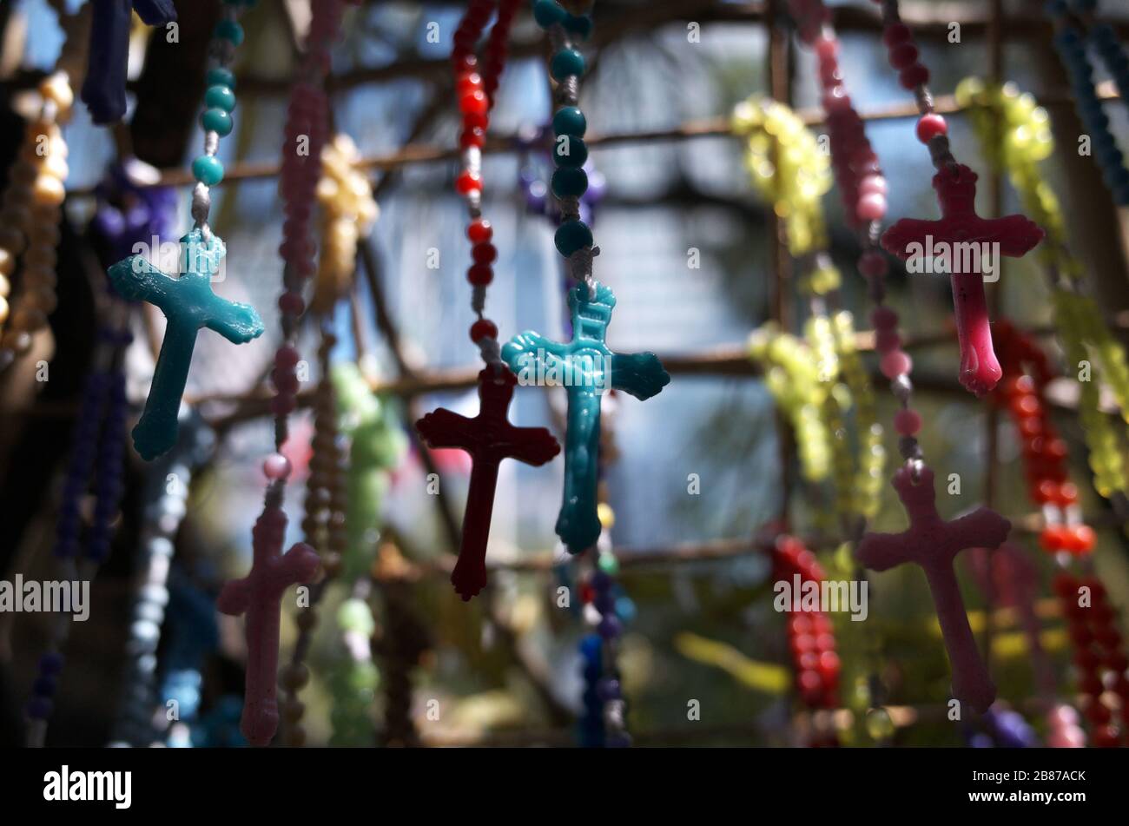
Give your best guess for how wide the pink crucifix at x=940, y=573 is. I need it in inches. A rough figure will do. Leave out the unit.

1

Edge to edge, how wide is the teal plastic crucifix at x=583, y=397 in inches? A rough figure will do. Leave out the unit.

1

Measure the teal plastic crucifix at x=583, y=397 for me, longest side. I need it in inches. A rough figure will do. Leave out the unit.

2

Check the length of the pink crucifix at x=940, y=573. I need it in inches. A rough figure will do. Leave out the unit.

2

What's the as-the-crow-flies distance from the teal plastic crucifix at x=583, y=397 to the pink crucifix at x=940, y=573 in inches? A rough figure will do. Leave out the unit.

3

